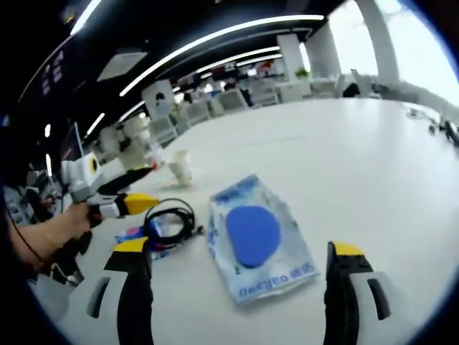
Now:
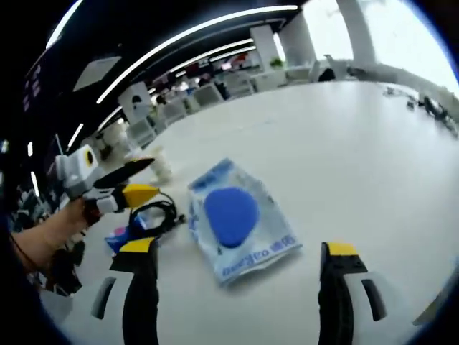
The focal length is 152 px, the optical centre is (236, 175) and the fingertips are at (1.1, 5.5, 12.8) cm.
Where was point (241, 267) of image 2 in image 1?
[259, 290]
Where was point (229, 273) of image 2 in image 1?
[246, 295]
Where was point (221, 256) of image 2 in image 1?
[239, 276]
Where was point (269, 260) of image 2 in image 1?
[287, 286]
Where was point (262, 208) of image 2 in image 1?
[285, 232]
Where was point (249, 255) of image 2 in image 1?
[268, 279]
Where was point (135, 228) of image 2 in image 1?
[149, 232]
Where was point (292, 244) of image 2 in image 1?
[311, 272]
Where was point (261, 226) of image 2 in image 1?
[282, 250]
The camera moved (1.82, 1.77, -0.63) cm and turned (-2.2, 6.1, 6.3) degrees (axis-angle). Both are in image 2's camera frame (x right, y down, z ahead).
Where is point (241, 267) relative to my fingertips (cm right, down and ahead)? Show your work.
Same point in image 1: (259, 290)
Lens distortion: too large to triangulate
Depth by eye ≈ 13.9 cm
Right of the camera ≈ 0.5 cm
Down from the camera ≈ 9.7 cm
Offset = (right, down, depth) - fingertips = (0.5, 9.7, 13.9) - (1.1, 5.5, 12.8) = (-0.6, 4.2, 1.1) cm
Between the fingers? no
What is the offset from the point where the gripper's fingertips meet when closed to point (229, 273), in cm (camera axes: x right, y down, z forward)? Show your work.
Same point in image 1: (246, 295)
Lens distortion: too large to triangulate
Depth by eye ≈ 13.7 cm
Right of the camera ≈ -0.7 cm
Down from the camera ≈ 10.4 cm
Offset = (right, down, depth) - fingertips = (-0.7, 10.4, 13.7) - (1.1, 5.5, 12.8) = (-1.8, 4.9, 0.9) cm
Between the fingers? no
